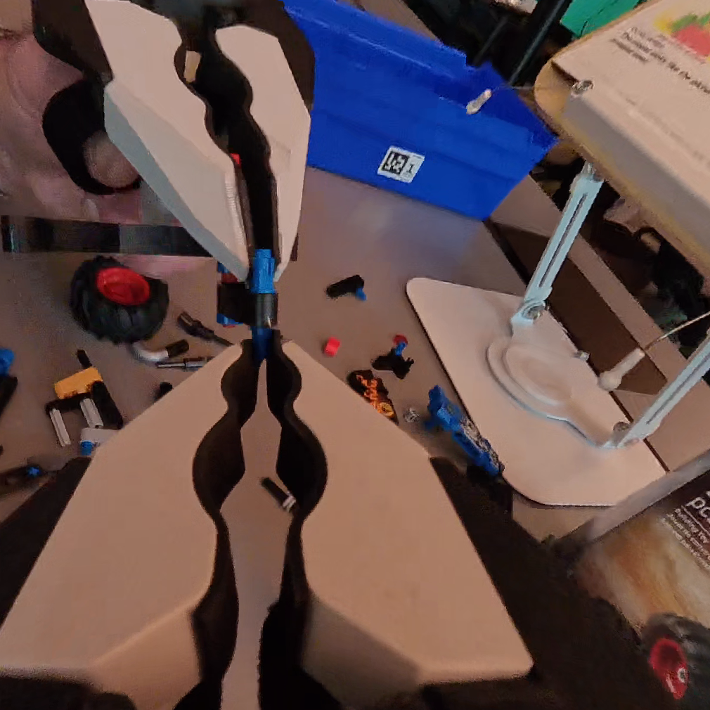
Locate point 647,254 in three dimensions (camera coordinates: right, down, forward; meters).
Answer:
(1.092, -0.369, 2.475)

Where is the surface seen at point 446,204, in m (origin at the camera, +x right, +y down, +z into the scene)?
(0.091, -0.161, 0.666)

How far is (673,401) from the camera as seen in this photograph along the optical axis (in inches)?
16.05

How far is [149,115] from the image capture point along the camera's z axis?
14.6cm

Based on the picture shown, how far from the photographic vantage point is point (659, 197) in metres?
0.363

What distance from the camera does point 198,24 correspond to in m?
0.195

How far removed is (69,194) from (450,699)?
0.254 m

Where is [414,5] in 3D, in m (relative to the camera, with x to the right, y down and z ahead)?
(0.225, -1.571, 2.824)

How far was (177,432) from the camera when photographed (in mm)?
95

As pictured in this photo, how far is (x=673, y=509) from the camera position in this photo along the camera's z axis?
26.7 centimetres

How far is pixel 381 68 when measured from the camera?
73.5 cm

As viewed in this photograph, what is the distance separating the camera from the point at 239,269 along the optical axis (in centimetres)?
14.1

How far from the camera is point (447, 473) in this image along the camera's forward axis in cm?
9.5
